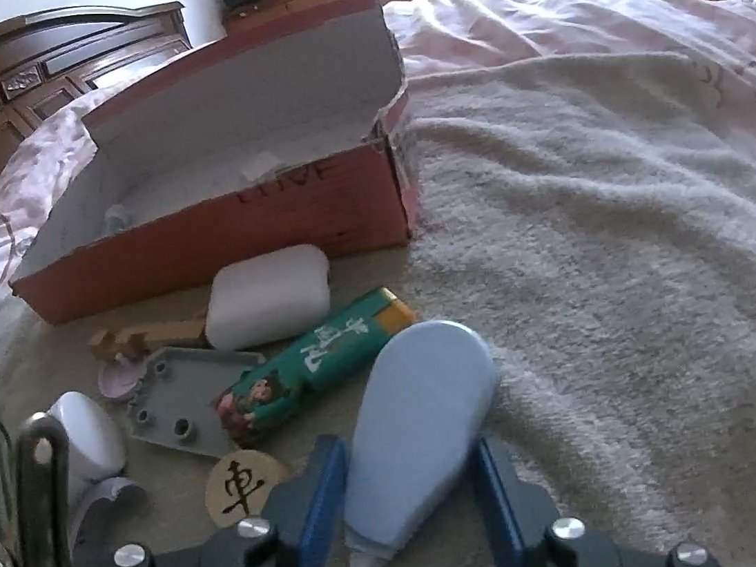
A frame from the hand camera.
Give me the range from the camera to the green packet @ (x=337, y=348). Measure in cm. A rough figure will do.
About 15 cm from the camera.
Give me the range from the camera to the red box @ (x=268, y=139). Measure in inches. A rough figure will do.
Depth: 11 in.
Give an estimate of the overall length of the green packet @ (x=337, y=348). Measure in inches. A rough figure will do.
Approximately 3 in.
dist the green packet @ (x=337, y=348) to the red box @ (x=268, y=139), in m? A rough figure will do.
Approximately 0.23 m.
